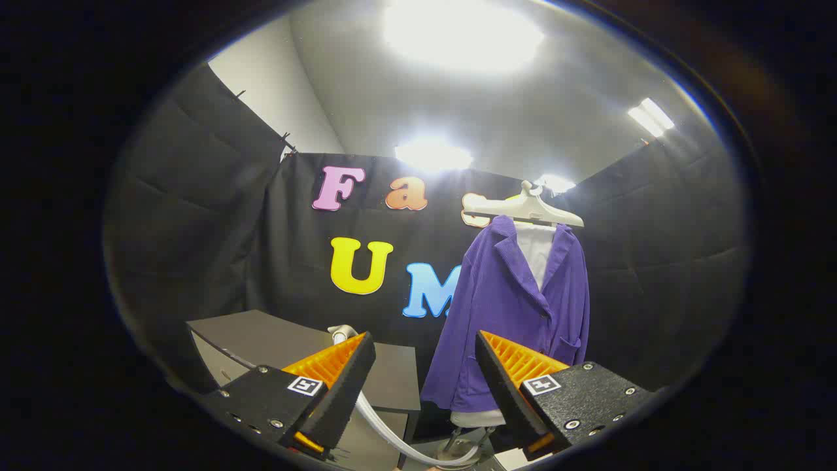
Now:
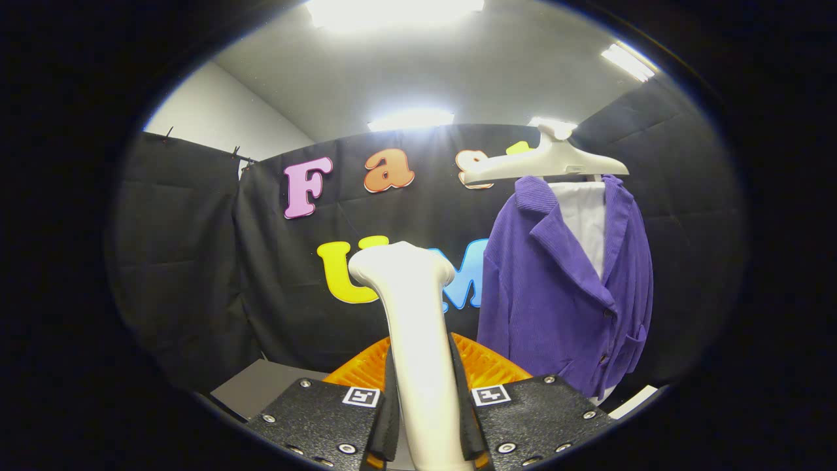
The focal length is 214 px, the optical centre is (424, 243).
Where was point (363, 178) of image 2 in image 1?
[386, 194]
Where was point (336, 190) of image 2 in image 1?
[362, 198]
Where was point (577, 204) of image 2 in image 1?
[531, 237]
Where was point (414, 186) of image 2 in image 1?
[424, 212]
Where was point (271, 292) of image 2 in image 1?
[277, 264]
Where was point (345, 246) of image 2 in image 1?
[356, 244]
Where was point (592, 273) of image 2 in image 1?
[532, 281]
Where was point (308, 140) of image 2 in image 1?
[341, 148]
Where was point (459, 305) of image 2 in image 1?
[435, 313]
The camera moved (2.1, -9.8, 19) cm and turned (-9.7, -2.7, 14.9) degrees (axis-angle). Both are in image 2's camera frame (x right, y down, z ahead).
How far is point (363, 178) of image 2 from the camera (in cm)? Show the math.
Match in image 1: (386, 194)
Lens distortion: too large to triangulate
Estimated depth ≈ 89.3 cm
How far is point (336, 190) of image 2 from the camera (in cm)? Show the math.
Match in image 1: (362, 198)
Lens distortion: too large to triangulate
Estimated depth ≈ 86.0 cm
